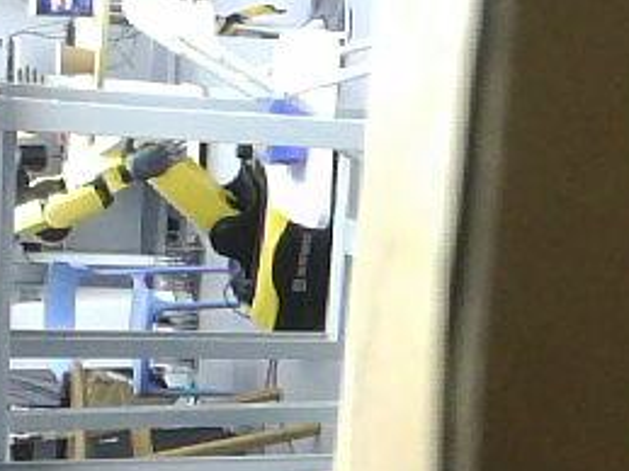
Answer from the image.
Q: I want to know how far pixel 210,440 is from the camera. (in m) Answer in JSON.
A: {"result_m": 3.19}
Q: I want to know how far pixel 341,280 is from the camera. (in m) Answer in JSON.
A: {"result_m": 2.92}
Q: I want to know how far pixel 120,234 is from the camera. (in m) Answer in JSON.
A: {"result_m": 5.23}
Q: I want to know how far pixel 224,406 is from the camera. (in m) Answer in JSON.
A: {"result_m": 3.02}
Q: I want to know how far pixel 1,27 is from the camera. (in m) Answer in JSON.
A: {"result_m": 5.28}
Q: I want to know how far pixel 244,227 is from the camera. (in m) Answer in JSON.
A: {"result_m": 3.53}
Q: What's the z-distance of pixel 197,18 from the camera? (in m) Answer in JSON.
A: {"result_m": 2.21}
